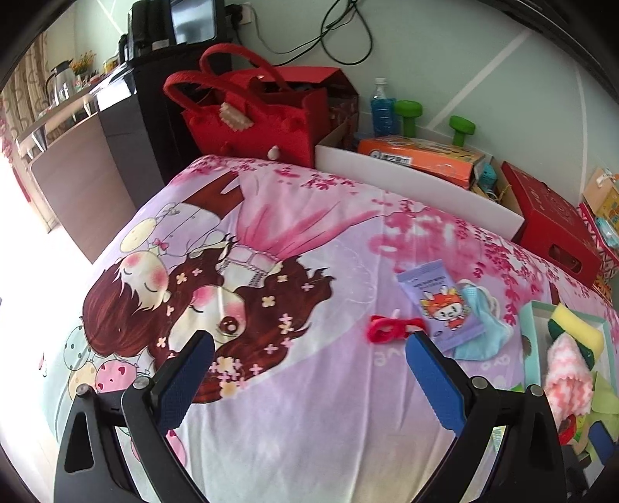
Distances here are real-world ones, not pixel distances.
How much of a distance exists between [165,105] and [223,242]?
40.4 centimetres

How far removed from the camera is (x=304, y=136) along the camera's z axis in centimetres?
35.6

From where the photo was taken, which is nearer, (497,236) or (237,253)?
(237,253)

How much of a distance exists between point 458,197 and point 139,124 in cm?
65.9

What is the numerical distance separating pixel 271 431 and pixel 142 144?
24.06 inches

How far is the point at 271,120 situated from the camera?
35.4 cm

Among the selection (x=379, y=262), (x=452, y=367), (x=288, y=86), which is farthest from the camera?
(x=288, y=86)

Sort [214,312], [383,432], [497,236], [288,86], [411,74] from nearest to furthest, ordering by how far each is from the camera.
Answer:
1. [383,432]
2. [214,312]
3. [497,236]
4. [288,86]
5. [411,74]

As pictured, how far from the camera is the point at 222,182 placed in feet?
1.177

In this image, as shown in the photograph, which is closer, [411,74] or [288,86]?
[288,86]

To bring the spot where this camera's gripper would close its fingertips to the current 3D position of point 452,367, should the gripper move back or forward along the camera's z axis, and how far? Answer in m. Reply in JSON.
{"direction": "back", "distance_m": 0.056}

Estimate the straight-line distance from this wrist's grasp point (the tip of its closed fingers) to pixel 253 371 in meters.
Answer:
0.098

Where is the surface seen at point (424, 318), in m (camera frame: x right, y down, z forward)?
(0.112, 0.050, 0.207)

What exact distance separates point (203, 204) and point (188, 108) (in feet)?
0.672

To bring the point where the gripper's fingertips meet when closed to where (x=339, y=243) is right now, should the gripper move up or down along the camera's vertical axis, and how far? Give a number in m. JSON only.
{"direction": "up", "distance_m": 0.062}

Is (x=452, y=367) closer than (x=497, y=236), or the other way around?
(x=452, y=367)

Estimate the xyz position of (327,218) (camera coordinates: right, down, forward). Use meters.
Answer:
(0.026, -0.064, 0.315)

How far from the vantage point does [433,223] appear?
315 mm

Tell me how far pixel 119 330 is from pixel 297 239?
0.246 meters

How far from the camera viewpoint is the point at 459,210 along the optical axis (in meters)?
0.343

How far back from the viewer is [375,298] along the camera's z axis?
24.0 centimetres

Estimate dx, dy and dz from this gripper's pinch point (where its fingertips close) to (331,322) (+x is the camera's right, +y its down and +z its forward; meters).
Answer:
(0.023, 0.019, 0.092)

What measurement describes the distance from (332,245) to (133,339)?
259 millimetres

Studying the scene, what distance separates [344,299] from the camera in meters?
0.239

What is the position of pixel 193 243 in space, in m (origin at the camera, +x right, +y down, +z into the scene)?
(-0.145, -0.028, 0.274)

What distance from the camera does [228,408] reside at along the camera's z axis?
170 mm

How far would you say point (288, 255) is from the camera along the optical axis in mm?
275
